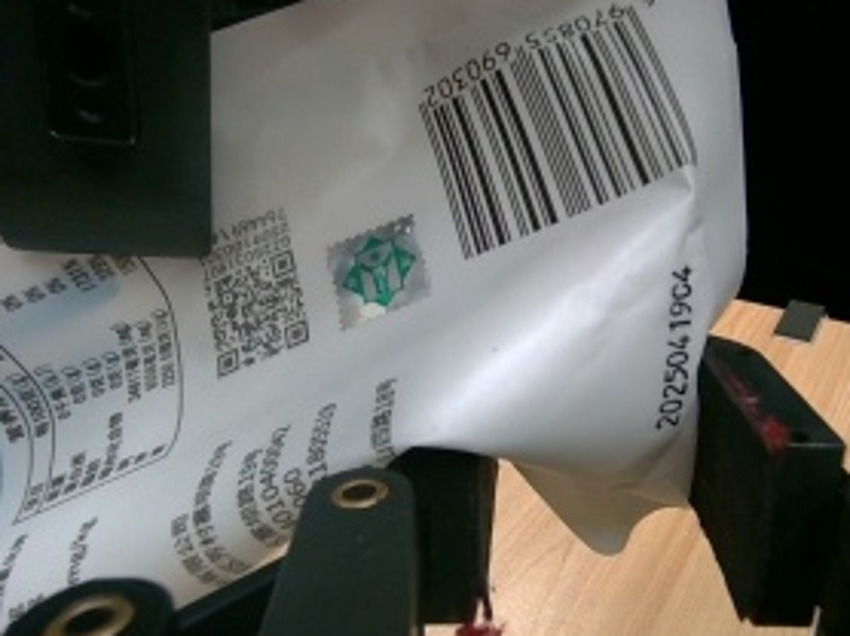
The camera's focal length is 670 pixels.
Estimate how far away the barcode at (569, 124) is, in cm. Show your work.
Real size ~ 2.8 cm
Endpoints: (442, 176), (668, 84)
Apparent size = sqrt((668 - 442)**2 + (176 - 84)**2) = 244 px
Distance from the camera = focal length * real size / apparent size = 670 * 2.8 / 244 = 7.7 cm
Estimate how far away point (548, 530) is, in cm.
25.8
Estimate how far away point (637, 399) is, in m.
0.078
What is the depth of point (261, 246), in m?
0.076
